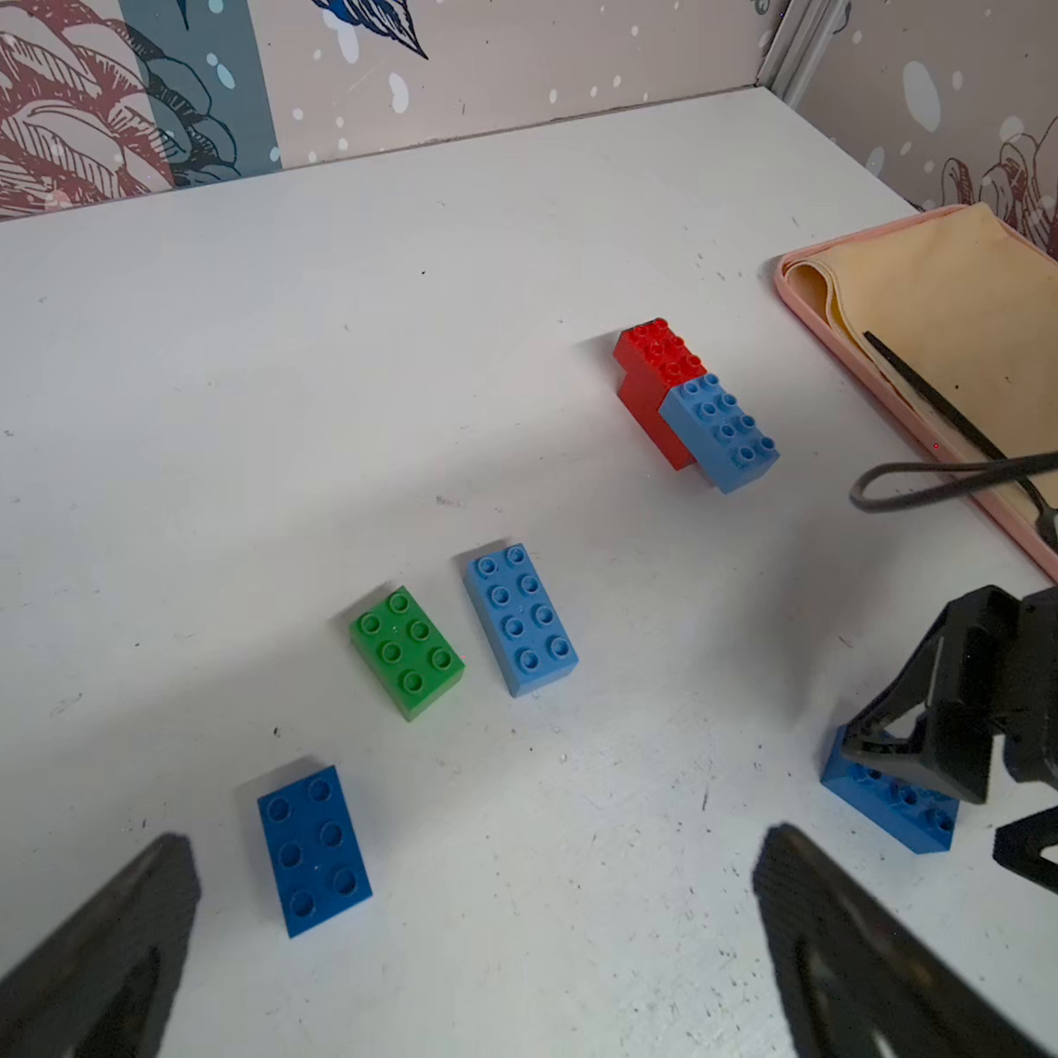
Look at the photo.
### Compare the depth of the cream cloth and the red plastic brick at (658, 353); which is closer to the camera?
Looks like the red plastic brick.

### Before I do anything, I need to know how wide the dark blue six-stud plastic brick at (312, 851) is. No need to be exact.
Approximately 3cm.

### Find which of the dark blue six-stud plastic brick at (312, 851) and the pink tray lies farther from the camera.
I'd go with the pink tray.

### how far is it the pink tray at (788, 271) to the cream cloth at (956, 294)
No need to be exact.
Roughly 15cm.

